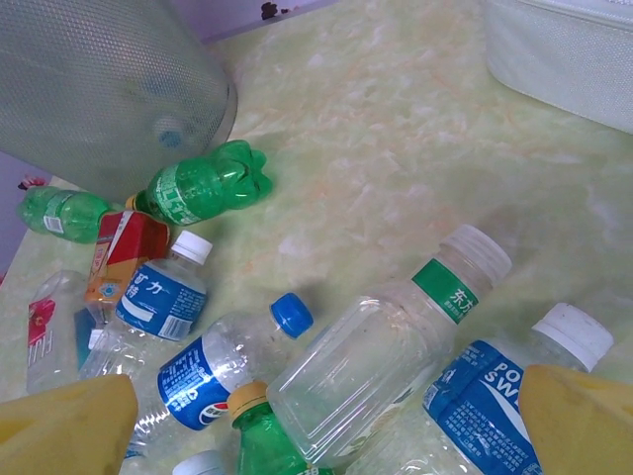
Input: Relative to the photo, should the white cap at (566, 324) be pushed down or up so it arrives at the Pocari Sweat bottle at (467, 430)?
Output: down
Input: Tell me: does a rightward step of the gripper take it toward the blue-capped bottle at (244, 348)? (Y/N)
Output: N
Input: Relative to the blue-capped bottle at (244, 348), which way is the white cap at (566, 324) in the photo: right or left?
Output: right
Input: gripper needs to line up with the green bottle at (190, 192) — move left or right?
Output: left
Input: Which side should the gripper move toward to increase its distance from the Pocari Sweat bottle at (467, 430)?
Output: left
